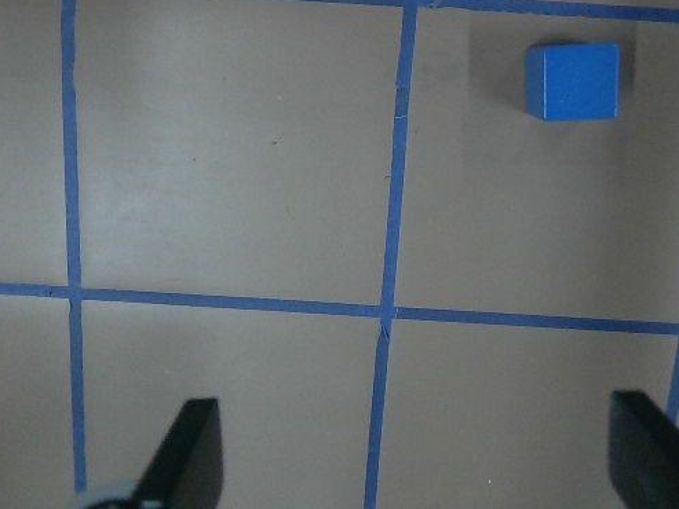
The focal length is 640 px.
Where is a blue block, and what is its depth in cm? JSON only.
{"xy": [570, 79], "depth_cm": 41.5}
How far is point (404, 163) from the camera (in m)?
0.478
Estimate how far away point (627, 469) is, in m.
0.136
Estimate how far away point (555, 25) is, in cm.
45.7
